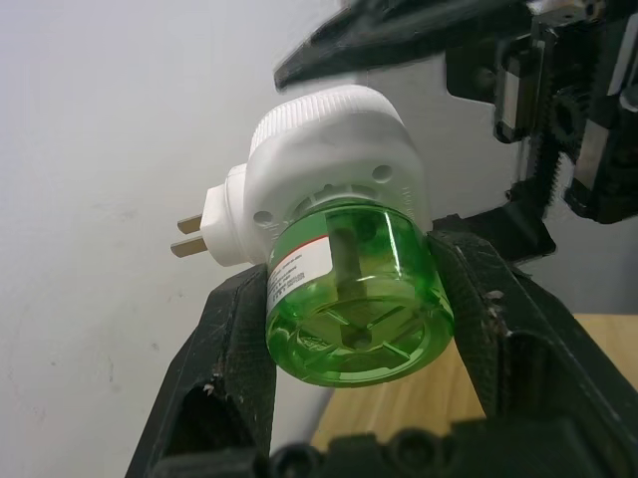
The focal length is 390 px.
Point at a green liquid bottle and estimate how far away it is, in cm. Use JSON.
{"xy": [360, 314], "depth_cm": 8.0}
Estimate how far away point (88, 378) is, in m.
0.21
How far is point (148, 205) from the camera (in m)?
0.25
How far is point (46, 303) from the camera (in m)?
0.19
